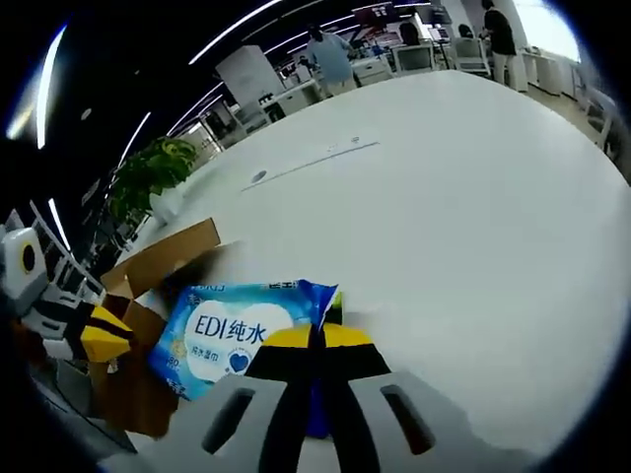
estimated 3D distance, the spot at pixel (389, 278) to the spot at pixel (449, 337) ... 0.065 meters
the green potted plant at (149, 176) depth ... 0.482 meters
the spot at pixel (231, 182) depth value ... 0.498 meters
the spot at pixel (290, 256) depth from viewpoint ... 0.216 meters
